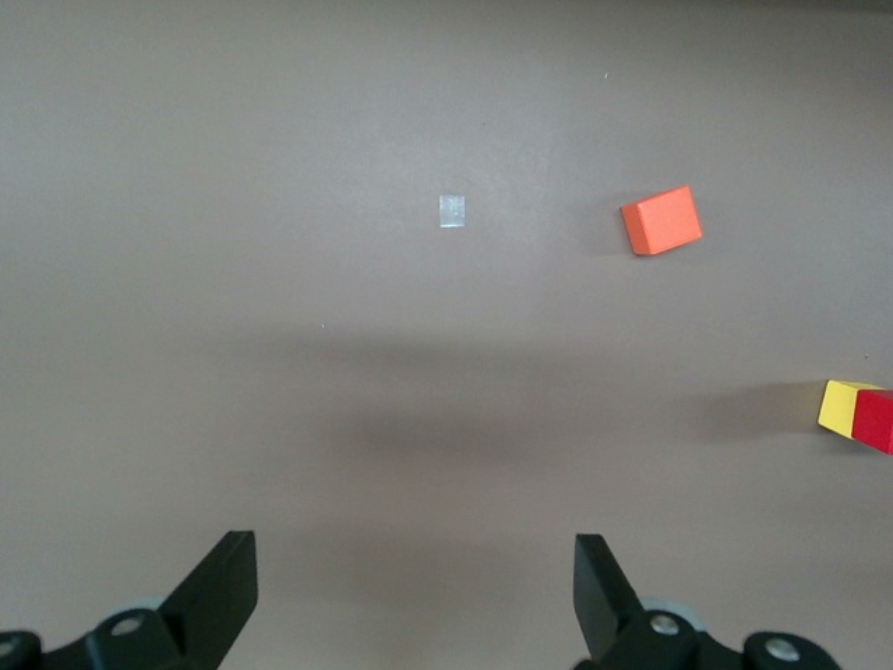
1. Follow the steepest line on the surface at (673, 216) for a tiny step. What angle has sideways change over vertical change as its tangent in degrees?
Approximately 89°
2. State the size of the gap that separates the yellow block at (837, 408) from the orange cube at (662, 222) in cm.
Approximately 22.1 centimetres
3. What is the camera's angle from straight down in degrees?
Approximately 9°
